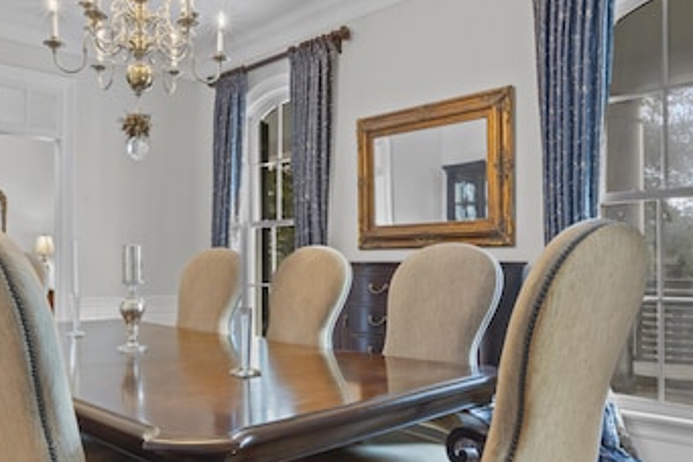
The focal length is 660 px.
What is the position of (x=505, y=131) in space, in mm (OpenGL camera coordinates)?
(849, 531, -3569)

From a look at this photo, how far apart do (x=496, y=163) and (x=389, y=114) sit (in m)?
0.86

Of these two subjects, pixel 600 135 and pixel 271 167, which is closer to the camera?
pixel 600 135

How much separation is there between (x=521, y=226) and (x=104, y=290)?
345 centimetres

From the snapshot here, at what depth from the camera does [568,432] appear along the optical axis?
1.15 m

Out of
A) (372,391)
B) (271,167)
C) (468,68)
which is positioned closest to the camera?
(372,391)

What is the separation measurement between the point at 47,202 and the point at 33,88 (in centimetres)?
447

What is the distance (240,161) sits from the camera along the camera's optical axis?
5.26 metres

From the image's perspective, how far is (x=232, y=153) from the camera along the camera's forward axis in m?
5.25

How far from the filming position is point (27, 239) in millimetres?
8898

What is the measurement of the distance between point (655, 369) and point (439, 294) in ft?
4.95

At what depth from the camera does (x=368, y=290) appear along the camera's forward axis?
12.4 ft

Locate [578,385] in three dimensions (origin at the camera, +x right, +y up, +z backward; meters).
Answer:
(0.40, -0.27, -1.13)

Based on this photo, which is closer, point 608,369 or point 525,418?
point 525,418

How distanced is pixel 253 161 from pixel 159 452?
14.6 ft

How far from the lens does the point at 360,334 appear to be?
379 centimetres

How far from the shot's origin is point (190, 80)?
19.2 feet

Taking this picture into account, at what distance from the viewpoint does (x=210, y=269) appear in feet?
10.4

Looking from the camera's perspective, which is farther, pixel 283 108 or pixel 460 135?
pixel 283 108

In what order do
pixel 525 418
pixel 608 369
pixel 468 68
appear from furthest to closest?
pixel 468 68 > pixel 608 369 > pixel 525 418

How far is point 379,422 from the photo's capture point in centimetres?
147

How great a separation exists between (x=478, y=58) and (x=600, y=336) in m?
2.86

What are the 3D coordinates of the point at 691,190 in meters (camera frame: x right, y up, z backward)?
(1.58, 0.18, -3.04)
